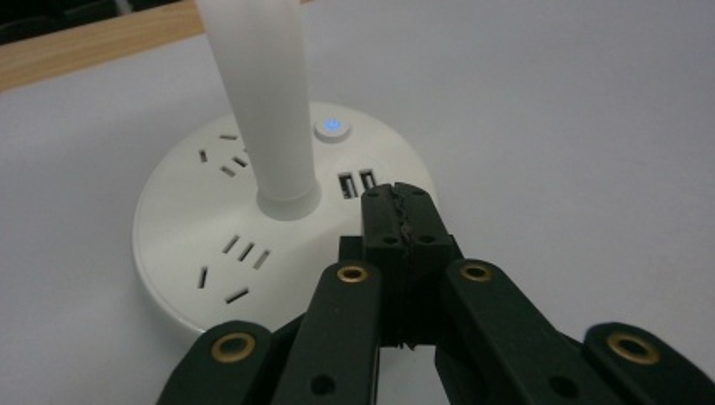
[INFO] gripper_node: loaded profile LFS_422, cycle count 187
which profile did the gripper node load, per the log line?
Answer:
It loaded profile LFS_422.
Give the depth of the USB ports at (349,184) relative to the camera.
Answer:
about 146 mm
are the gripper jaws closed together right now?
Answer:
Yes, the jaws are closed together.
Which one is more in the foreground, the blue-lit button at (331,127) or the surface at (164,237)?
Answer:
the surface at (164,237)
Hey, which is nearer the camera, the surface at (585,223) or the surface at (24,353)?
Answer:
the surface at (24,353)
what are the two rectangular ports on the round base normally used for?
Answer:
They're USB ports, normally used for charging or powering devices.
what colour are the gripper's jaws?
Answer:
Black
